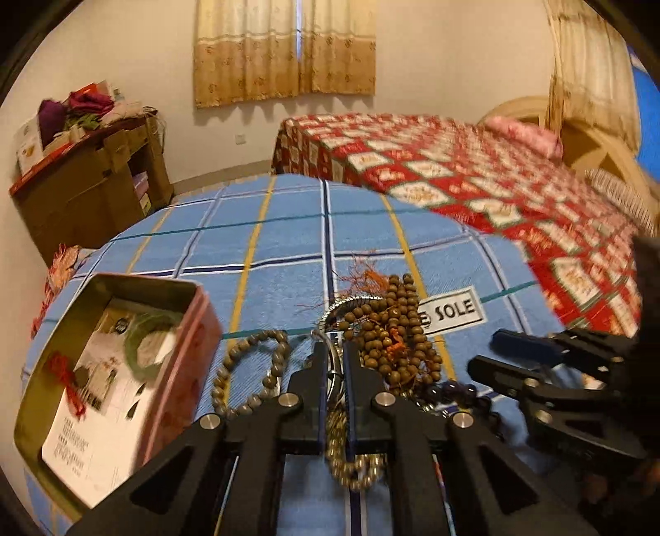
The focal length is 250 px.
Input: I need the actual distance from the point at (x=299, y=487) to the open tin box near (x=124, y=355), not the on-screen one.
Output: Approximately 7 inches
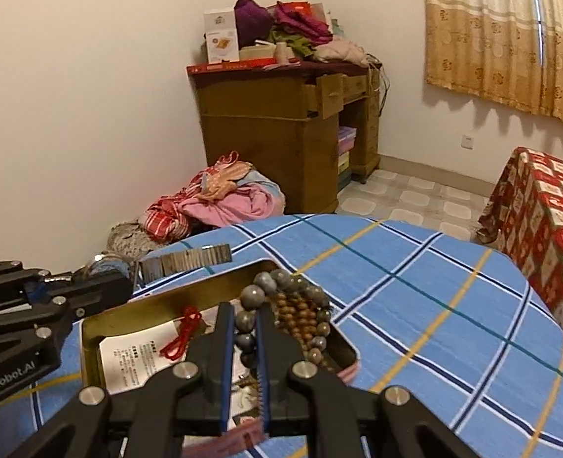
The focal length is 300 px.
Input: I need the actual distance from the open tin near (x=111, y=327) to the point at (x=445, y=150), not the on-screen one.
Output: Approximately 87 inches
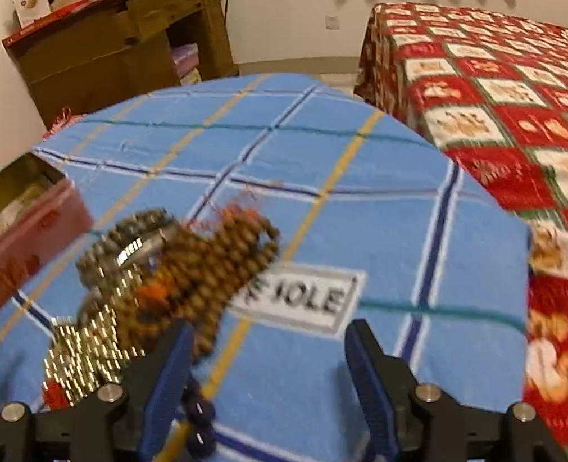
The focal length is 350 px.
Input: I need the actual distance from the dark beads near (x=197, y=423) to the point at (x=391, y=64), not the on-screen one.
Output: Approximately 28 inches
